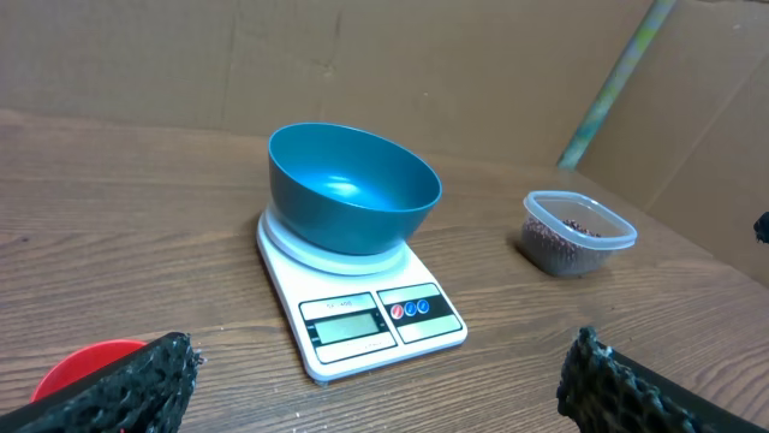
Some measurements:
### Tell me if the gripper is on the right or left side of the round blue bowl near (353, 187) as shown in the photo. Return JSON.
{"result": "right"}

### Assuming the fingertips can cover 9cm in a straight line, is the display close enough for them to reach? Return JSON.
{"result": false}

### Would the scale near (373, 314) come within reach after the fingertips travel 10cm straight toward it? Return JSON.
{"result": false}

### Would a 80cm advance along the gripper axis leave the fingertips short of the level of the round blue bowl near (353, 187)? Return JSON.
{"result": false}

